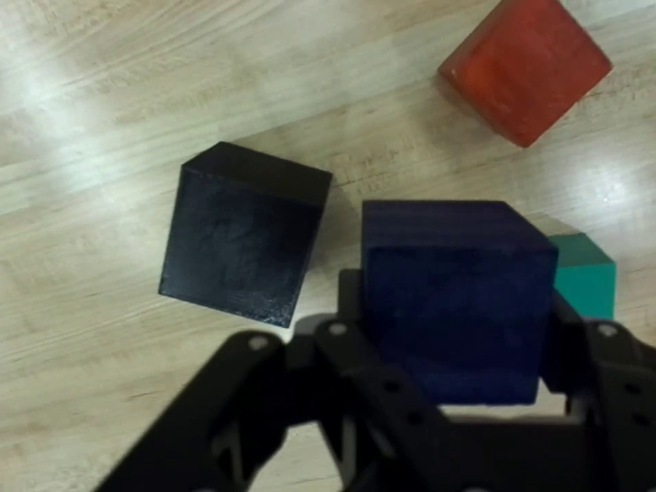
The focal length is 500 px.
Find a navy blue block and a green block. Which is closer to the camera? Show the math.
Navy blue block: at (458, 301), depth: about 13.6 cm
Green block: at (586, 290), depth: about 25.3 cm
Comparison: 13.6 < 25.3
Closer to the camera: navy blue block
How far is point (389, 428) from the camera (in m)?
0.084
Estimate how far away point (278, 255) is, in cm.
22.9
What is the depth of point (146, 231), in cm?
30.1
